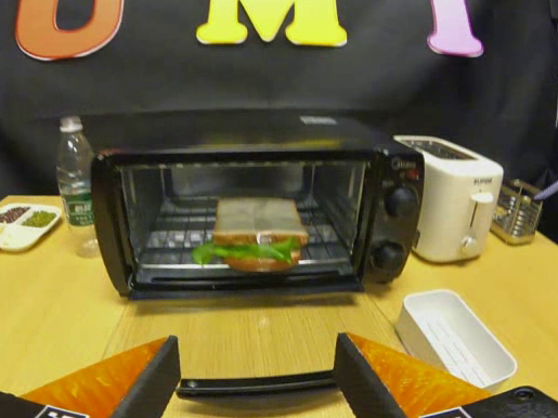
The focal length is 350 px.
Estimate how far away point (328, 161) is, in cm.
33.0
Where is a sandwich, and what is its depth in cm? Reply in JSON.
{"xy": [255, 243], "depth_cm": 35.6}
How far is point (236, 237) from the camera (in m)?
0.358
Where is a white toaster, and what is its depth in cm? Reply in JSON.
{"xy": [463, 178], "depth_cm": 39.3}
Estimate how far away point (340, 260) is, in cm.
37.9
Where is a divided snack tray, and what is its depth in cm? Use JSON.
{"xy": [10, 216], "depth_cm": 53.8}
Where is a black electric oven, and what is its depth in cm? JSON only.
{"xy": [178, 161], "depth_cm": 31.1}
